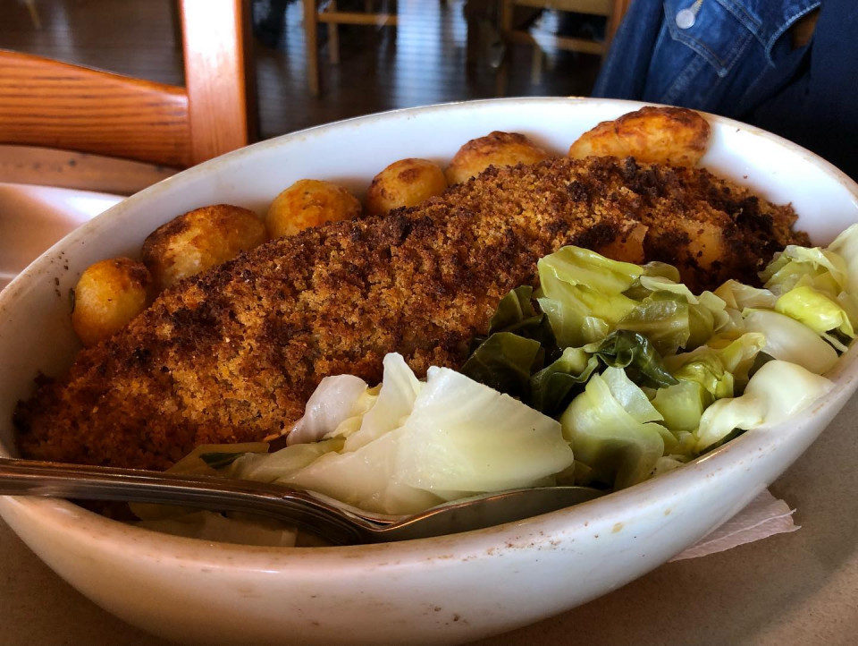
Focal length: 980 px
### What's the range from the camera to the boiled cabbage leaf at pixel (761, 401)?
Along the camera's viewing axis, the boiled cabbage leaf at pixel (761, 401) is 257mm out.

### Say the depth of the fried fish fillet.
The picture puts the fried fish fillet at a depth of 298mm.

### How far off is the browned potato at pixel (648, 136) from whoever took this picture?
The estimated depth of the browned potato at pixel (648, 136) from the camera is 362mm.

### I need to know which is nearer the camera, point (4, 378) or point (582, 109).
Point (4, 378) and point (582, 109) differ in depth, and the closer of them is point (4, 378).

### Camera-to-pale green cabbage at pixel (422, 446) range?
From the viewpoint of this photo, the pale green cabbage at pixel (422, 446) is 253mm away.

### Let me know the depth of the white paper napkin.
The scene depth at the white paper napkin is 285mm.

